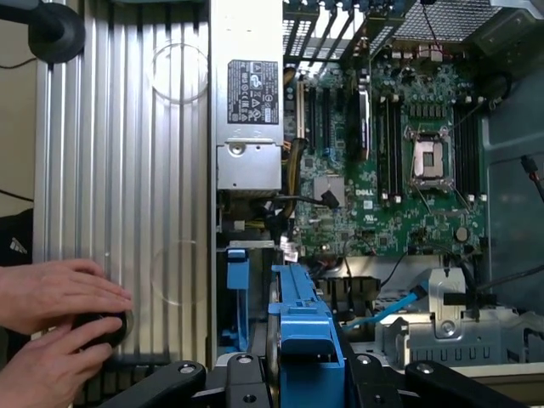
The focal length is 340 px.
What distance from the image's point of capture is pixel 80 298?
1.304ft

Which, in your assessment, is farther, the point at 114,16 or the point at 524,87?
the point at 114,16

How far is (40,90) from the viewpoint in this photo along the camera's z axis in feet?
1.552

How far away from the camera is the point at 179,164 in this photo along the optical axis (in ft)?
1.609

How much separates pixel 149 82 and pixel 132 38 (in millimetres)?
70

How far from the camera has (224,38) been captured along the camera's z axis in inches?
12.96

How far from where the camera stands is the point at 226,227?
1.149ft

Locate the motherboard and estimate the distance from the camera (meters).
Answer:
(400, 170), 0.495 meters

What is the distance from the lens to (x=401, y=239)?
496mm

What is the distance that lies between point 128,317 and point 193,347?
101mm

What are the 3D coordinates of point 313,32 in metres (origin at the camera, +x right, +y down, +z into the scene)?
(0.053, -0.220, 0.417)

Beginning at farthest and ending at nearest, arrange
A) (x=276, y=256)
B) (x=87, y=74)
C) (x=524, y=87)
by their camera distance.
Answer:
1. (x=87, y=74)
2. (x=524, y=87)
3. (x=276, y=256)

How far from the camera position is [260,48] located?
0.333 meters

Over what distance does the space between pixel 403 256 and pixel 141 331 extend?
15.19 inches

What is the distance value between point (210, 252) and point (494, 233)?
43.2 centimetres

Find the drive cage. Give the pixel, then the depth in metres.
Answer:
[463,332], 0.414 metres

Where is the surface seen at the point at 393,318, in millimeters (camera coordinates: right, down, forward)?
(148, 133, 402)

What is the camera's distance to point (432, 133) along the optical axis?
50.4 centimetres

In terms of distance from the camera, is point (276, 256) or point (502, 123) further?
point (502, 123)
